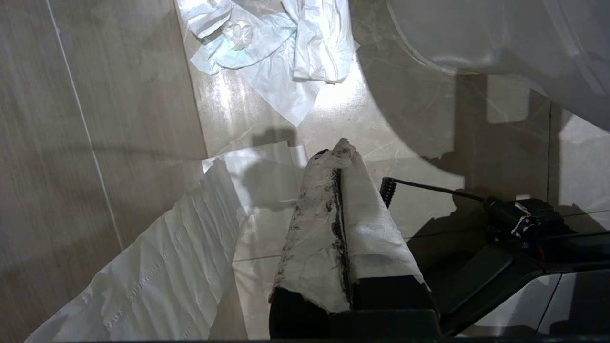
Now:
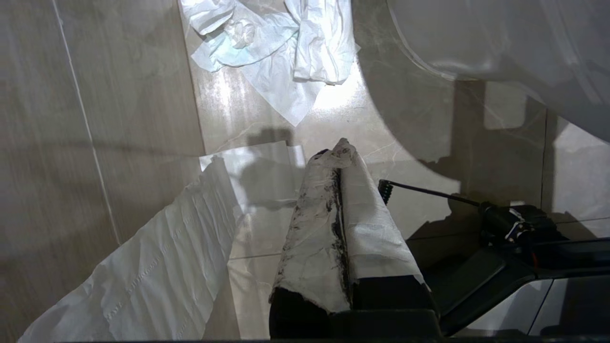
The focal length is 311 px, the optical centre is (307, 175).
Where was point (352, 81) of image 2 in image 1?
[352, 79]
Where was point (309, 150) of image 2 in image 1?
[310, 150]
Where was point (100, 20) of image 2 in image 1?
[97, 27]
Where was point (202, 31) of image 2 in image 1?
[200, 34]
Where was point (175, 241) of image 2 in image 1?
[177, 246]
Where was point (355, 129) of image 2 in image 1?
[356, 128]
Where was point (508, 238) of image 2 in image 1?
[514, 233]
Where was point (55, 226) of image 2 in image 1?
[57, 234]
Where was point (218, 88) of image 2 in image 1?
[218, 91]
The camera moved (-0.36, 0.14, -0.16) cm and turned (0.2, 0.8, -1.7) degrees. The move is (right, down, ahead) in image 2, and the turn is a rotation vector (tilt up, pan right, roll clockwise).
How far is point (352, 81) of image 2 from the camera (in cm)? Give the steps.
Match in image 1: (352, 79)
Lens distortion: small
Without the rotation = (352, 79) rotated by (-0.2, -0.8, 1.7) degrees = (350, 82)
Disparity in x = 350 - 352 = -2 px, too small to triangulate
Estimated depth: about 53.9 cm
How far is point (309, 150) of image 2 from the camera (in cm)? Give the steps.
Match in image 1: (310, 150)
Lens distortion: small
Without the rotation = (310, 150) rotated by (-0.2, -0.8, 1.7) degrees = (306, 151)
Disparity in x = 306 - 309 = -3 px, too small to triangulate
Estimated depth: about 56.9 cm
